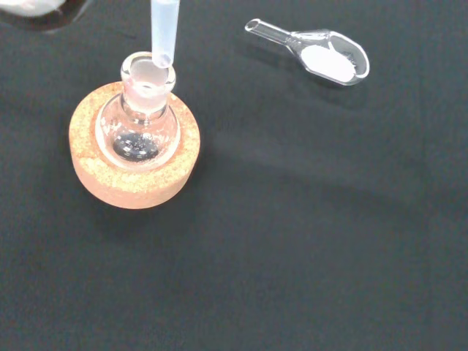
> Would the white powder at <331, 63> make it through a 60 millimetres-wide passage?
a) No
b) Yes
b
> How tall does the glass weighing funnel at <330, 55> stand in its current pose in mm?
19 millimetres
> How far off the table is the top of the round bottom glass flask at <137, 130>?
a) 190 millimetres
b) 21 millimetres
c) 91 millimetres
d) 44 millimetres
c
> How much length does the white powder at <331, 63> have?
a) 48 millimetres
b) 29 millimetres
a
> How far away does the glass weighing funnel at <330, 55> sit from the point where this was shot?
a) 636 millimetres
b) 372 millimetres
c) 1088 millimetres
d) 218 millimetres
b
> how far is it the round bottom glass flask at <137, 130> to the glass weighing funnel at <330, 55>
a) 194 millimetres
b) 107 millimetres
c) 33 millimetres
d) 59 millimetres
a
